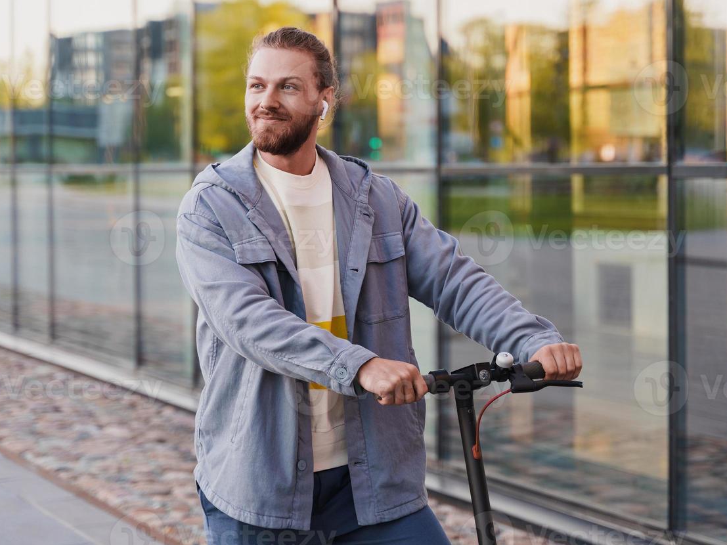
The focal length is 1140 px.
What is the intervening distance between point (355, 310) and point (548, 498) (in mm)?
3794

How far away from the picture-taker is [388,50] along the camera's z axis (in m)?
7.16

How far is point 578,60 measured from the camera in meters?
6.15

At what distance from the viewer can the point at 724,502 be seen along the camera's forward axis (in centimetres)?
529

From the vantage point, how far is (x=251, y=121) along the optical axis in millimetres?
2661

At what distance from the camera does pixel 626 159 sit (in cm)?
569

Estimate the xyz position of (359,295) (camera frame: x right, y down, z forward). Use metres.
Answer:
(-0.01, 0.05, 2.71)

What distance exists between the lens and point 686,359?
5361 millimetres

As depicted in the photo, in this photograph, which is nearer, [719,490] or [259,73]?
[259,73]

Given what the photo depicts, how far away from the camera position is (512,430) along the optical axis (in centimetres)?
677

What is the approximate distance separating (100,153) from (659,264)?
6716 millimetres

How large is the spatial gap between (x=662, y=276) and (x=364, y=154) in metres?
2.55

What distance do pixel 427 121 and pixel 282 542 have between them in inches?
180

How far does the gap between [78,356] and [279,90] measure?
9.08 m

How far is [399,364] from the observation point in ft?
7.52

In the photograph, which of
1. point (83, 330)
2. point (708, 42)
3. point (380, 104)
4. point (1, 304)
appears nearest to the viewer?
point (708, 42)

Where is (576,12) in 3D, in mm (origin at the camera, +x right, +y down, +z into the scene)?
(1141, -1397, 6127)

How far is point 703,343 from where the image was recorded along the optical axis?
5306 mm

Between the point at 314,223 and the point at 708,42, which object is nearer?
the point at 314,223

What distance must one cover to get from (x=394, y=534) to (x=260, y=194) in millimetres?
854

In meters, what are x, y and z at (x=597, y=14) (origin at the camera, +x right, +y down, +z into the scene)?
(1.23, -1.36, 6.01)

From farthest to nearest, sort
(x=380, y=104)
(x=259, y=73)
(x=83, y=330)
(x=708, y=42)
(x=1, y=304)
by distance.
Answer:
(x=1, y=304) > (x=83, y=330) > (x=380, y=104) > (x=708, y=42) > (x=259, y=73)
